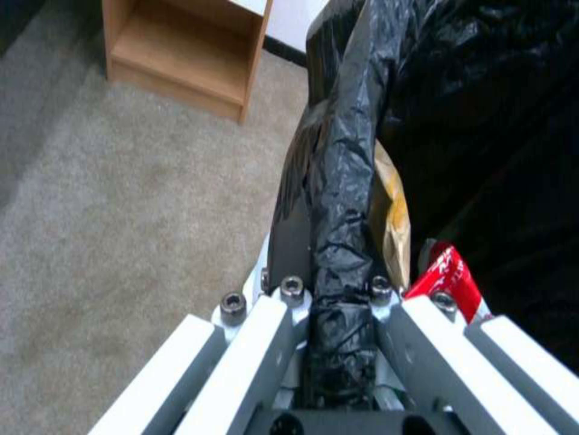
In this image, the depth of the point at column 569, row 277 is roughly 19.9 cm.
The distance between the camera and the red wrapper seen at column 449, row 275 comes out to 19.3 cm.
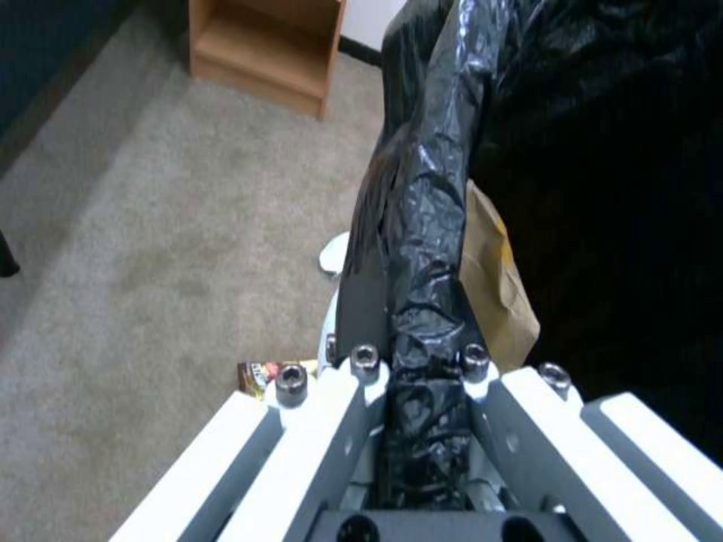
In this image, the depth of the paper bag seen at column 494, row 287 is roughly 20.3 cm.
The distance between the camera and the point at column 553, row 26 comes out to 16.9 cm.
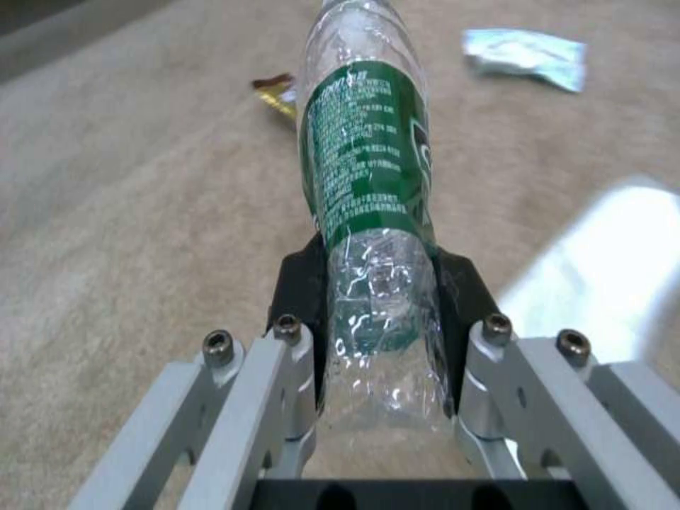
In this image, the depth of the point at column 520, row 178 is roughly 38.4 cm.
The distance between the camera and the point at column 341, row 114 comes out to 11.4 cm.
